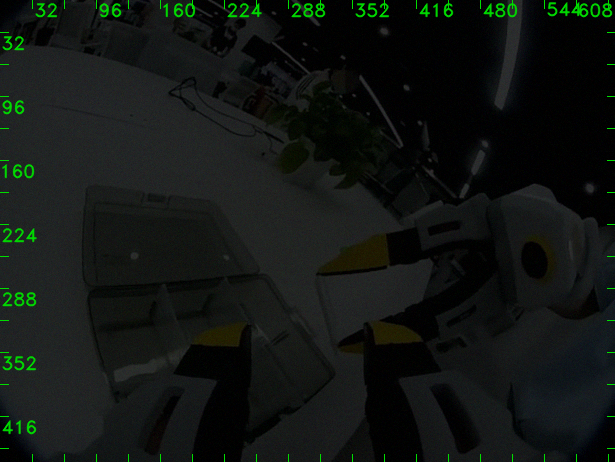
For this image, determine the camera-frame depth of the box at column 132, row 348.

11.1cm

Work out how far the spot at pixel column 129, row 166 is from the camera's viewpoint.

23.3cm

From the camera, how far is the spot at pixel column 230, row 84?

222.7cm

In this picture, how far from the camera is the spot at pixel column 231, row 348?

7.9cm

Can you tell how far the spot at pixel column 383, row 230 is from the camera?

104.9cm

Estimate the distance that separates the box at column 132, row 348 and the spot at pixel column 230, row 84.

293.5cm

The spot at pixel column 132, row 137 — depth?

27.6cm

